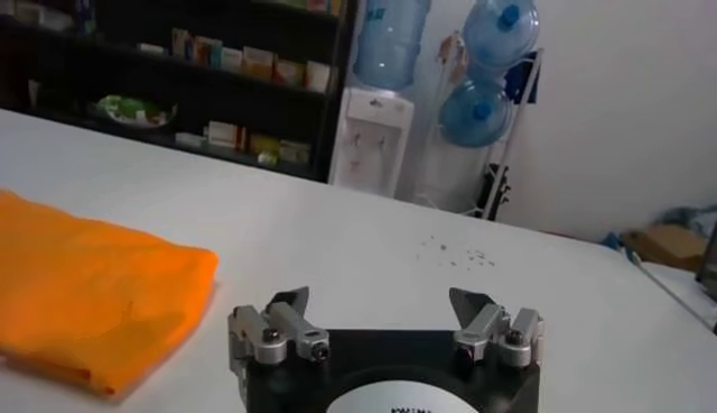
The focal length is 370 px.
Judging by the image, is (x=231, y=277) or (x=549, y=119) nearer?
(x=231, y=277)

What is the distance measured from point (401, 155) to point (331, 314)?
1293mm

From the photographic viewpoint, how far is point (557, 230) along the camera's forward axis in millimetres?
2043

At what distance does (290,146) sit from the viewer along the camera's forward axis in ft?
6.141

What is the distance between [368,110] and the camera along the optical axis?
4.927 ft

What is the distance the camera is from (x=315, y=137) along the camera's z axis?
1.914m

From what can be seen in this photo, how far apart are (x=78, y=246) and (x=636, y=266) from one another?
78.2cm

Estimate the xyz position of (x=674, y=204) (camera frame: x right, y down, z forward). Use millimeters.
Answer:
(1647, -18, 1919)

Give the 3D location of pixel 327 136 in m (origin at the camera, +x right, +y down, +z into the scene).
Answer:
(-0.183, -0.373, 1.913)

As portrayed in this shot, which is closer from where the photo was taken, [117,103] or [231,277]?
[231,277]

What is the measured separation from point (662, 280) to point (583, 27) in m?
1.534

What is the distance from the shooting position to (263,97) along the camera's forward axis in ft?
6.147

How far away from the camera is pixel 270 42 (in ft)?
5.909

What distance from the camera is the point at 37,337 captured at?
0.260 metres

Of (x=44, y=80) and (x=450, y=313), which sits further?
(x=44, y=80)

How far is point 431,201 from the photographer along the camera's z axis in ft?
6.683

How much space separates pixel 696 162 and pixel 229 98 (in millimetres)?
2393
